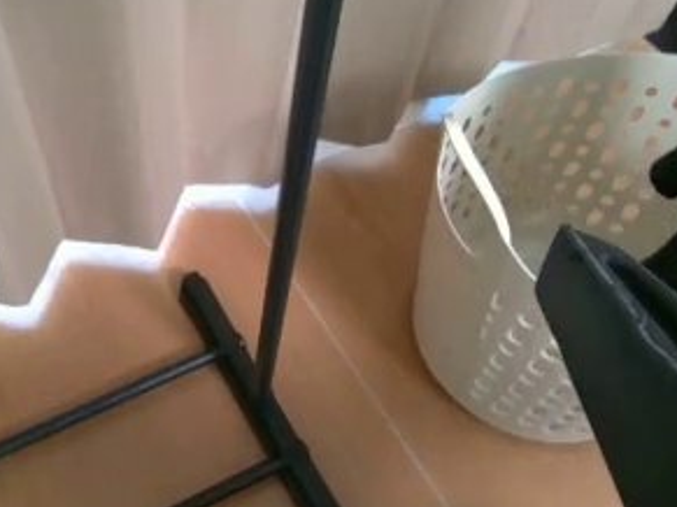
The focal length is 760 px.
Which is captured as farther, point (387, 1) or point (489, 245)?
point (387, 1)

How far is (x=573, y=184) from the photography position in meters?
1.081

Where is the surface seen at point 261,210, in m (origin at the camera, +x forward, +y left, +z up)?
(1.136, 0.112, 0.064)

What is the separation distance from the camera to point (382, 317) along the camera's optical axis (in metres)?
1.052

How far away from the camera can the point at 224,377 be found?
37.49 inches

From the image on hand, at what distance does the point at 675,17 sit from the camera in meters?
1.410

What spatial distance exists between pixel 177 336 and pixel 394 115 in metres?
0.469

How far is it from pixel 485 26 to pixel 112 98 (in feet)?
1.902

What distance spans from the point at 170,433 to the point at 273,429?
0.414 ft

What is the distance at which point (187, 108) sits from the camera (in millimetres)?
927

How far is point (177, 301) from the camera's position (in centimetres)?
101.7

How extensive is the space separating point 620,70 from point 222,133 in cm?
47.4

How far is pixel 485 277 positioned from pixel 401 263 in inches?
13.71

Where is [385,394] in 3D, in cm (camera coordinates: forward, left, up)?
(98.3, -6.1, -18.0)

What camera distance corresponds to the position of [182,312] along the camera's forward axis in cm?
100.7

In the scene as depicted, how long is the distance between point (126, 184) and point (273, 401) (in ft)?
1.070

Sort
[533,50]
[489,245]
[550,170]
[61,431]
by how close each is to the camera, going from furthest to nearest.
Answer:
[533,50], [550,170], [61,431], [489,245]

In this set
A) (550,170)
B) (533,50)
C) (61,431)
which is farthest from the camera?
(533,50)

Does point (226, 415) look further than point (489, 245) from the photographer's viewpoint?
Yes

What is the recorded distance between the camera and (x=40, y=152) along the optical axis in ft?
2.792

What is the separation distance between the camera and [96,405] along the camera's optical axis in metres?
0.896

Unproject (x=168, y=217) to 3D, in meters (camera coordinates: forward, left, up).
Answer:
(1.034, 0.231, 0.050)
